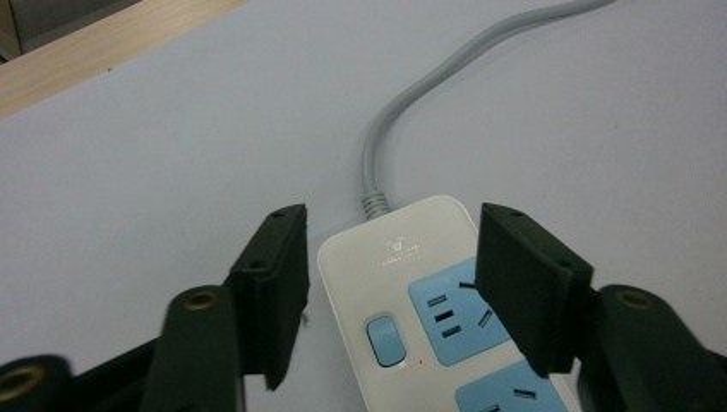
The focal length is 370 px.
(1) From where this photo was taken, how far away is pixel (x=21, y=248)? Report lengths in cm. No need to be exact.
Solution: ~21 cm
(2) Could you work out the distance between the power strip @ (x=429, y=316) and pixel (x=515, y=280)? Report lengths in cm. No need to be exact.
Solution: ~7 cm
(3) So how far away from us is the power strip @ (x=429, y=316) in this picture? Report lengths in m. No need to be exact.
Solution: ~0.15 m
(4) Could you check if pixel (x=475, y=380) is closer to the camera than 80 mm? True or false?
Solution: false
